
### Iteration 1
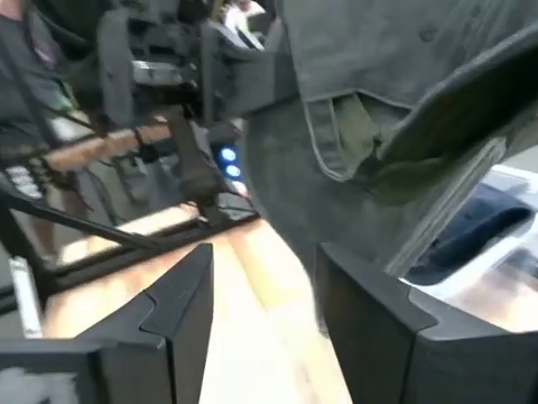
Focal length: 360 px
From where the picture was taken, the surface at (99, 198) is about one hundred seventy-one centimetres away.
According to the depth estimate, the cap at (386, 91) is twenty centimetres from the camera.

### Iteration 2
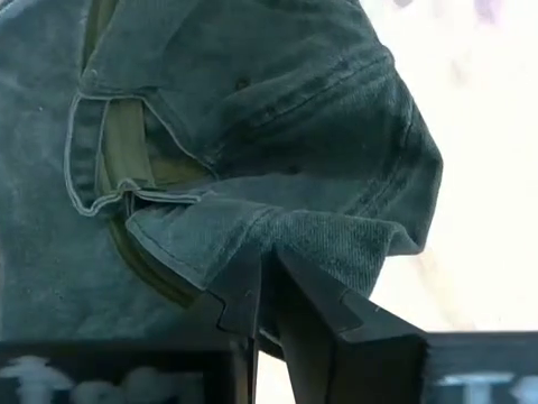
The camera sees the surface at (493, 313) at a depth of twenty-six centimetres.
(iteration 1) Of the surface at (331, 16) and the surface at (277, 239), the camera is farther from the surface at (277, 239).
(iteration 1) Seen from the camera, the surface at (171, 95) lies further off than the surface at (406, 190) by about three centimetres.
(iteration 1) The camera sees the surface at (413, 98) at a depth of nineteen centimetres.
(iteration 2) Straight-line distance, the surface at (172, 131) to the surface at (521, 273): twenty-four centimetres.
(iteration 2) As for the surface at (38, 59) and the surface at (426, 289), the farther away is the surface at (426, 289).
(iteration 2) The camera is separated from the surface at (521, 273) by twenty-five centimetres.
